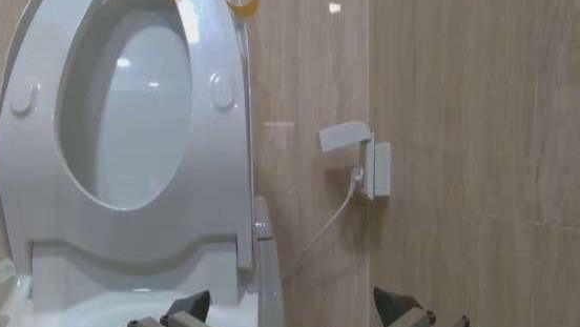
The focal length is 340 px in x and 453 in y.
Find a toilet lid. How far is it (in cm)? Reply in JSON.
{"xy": [124, 160], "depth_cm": 55.6}
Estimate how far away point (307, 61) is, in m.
0.85
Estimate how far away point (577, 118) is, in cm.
28.8
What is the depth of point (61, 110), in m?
0.51
